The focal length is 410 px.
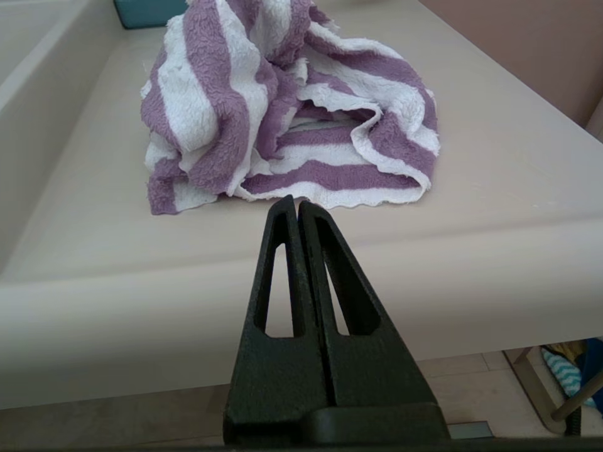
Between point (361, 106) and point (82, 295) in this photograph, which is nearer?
point (82, 295)

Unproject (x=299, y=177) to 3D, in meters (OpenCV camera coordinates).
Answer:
(-0.002, -0.030, 0.250)

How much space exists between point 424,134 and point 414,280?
0.117m

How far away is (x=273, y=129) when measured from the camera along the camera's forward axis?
0.256 m

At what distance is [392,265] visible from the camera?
8.32 inches

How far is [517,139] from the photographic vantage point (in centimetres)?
29.5

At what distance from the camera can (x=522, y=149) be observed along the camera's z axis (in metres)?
0.286

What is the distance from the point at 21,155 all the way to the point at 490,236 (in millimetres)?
281

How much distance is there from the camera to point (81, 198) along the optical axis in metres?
0.255

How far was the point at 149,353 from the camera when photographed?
20.4 cm

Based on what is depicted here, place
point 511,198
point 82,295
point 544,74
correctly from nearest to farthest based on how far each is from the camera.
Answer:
point 82,295
point 511,198
point 544,74

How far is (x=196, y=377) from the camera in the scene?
222mm

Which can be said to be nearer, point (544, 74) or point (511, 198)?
point (511, 198)

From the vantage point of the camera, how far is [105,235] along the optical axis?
0.230 meters

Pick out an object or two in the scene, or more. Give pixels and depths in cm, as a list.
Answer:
- crumpled purple-and-white striped towel (281,107): 25.9 cm

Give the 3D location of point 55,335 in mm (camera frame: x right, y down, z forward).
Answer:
(-125, 56, 196)

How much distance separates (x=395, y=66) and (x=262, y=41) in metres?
0.097

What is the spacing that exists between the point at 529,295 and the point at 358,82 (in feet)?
0.574
